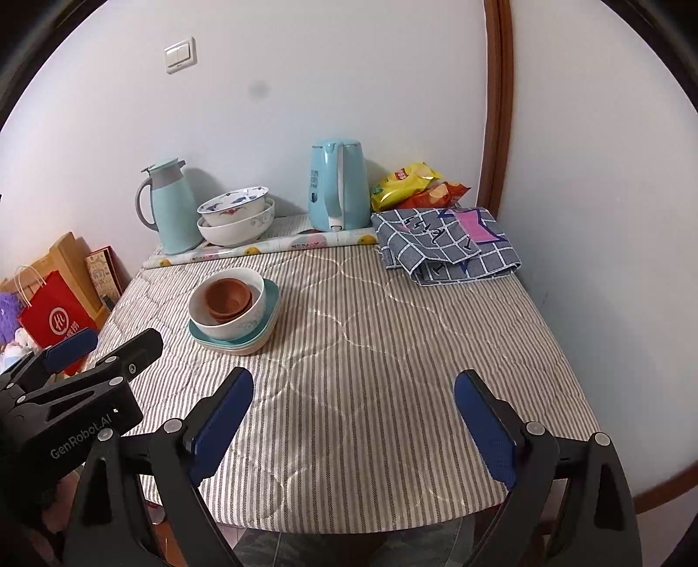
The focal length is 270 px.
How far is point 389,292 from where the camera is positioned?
45.6cm

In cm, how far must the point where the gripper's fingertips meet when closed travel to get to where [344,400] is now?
20.4

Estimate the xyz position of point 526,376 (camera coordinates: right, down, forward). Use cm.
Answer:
(24.5, 11.3, 31.3)

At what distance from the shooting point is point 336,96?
51.7cm

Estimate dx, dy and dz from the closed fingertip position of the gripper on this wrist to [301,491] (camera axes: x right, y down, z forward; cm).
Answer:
(-5.8, 17.2, 10.0)

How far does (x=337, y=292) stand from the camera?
0.459 m

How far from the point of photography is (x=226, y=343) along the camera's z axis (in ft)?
1.117

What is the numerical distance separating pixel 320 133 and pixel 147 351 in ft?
2.090

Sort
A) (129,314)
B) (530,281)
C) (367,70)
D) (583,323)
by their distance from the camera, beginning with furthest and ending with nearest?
(530,281), (367,70), (129,314), (583,323)

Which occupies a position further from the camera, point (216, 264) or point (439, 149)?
point (439, 149)

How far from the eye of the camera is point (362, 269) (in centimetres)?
50.5

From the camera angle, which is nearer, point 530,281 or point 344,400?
point 344,400

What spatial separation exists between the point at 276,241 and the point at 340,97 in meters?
0.391

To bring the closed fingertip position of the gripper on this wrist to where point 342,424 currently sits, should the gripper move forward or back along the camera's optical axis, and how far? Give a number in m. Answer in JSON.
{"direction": "forward", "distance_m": 0.160}

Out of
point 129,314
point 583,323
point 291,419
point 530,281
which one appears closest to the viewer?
point 291,419

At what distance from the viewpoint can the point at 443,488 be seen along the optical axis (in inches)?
8.81

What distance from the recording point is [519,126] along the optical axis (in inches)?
18.84

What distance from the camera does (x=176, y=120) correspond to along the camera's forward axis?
1.579ft

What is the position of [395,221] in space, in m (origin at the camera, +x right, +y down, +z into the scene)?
(0.081, -0.150, 0.516)

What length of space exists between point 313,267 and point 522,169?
569mm

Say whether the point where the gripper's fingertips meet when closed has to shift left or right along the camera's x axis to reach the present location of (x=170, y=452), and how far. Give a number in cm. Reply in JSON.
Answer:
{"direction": "left", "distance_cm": 5.8}

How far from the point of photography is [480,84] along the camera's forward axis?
19.22 inches

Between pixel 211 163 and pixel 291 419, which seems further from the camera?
pixel 211 163

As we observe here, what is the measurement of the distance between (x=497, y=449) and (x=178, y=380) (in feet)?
1.353

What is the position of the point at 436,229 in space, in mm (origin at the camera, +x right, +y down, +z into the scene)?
(165, -136, 511)

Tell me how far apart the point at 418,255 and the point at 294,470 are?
0.361 m

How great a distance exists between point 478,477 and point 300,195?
28.21 inches
